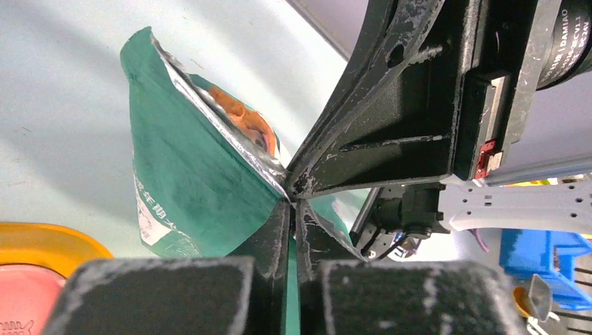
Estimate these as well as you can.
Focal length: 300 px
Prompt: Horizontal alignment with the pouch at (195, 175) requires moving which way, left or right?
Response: left

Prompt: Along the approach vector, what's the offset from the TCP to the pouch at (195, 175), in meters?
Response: 0.012

